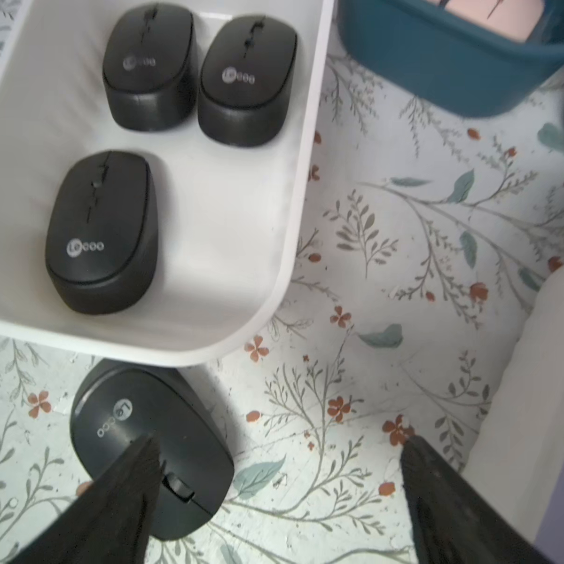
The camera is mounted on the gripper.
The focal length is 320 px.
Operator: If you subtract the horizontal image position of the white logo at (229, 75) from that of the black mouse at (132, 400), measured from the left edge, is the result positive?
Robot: no
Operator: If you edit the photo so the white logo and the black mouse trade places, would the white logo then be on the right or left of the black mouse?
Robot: left
